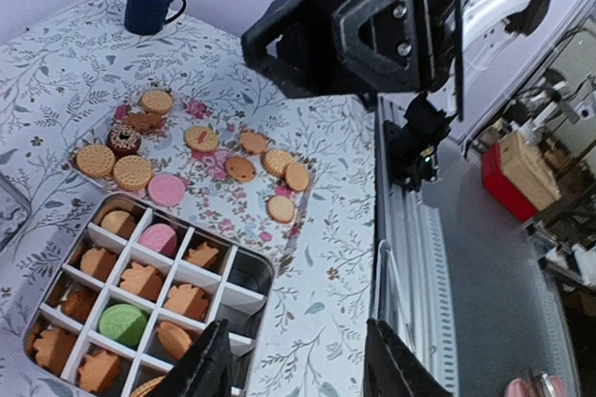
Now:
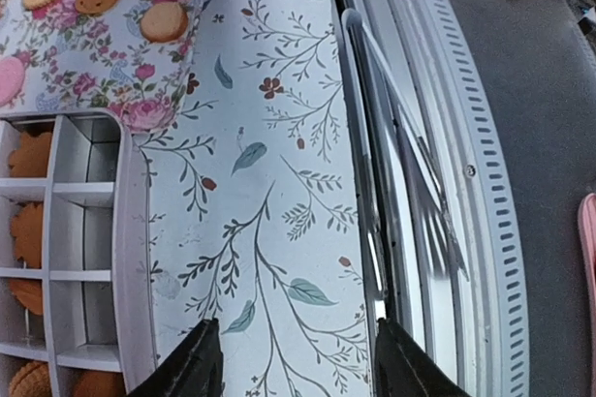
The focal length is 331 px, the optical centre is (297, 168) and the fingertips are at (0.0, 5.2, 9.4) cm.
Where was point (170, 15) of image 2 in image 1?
[286, 207]
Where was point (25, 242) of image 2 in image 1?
[181, 306]
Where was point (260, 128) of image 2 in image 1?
[323, 295]
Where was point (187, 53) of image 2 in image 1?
[295, 237]
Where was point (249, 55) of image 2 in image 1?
[324, 250]
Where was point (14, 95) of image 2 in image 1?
[173, 205]
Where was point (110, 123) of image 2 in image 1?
[253, 262]
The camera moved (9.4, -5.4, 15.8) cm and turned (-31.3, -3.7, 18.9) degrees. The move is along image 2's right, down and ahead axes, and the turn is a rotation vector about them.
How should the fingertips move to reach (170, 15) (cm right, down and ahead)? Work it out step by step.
Match in image 1: (286, 207)
Lens distortion: too large to triangulate
Estimated depth ≈ 23.3 cm
Right of the camera ≈ -10.2 cm
Down from the camera ≈ -12.3 cm
Offset = (right, down, depth) − fingertips = (-10.2, -12.3, 23.3) − (0.0, 5.2, 9.4) = (-10.2, -17.5, 13.9) cm
Between the fingers? no
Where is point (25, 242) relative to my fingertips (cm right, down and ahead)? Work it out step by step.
Match in image 1: (181, 306)
Lens distortion: too large to triangulate
Estimated depth ≈ 14.9 cm
Right of the camera ≈ -16.3 cm
Down from the camera ≈ 4.4 cm
Offset = (right, down, depth) − fingertips = (-16.3, 4.4, 14.9) − (0.0, 5.2, 9.4) = (-16.3, -0.8, 5.5) cm
Between the fingers? no
